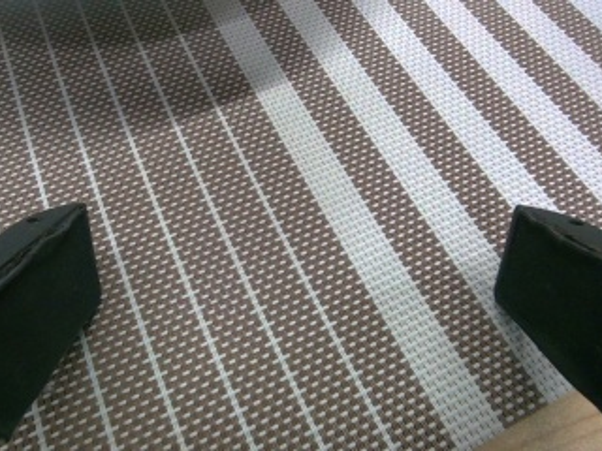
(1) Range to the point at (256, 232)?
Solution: The point at (256, 232) has a depth from the camera of 10.1 cm.
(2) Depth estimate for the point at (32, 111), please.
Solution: The distance between the lens and the point at (32, 111) is 11.0 cm.
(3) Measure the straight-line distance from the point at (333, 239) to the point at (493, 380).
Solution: In the real scene, the point at (333, 239) and the point at (493, 380) are separated by 4.7 cm, point to point.
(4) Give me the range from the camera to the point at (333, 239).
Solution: The point at (333, 239) sits 10.2 cm from the camera.
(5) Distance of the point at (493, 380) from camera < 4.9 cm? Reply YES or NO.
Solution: NO.
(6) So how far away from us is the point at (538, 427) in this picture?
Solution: The depth of the point at (538, 427) is 8.9 cm.
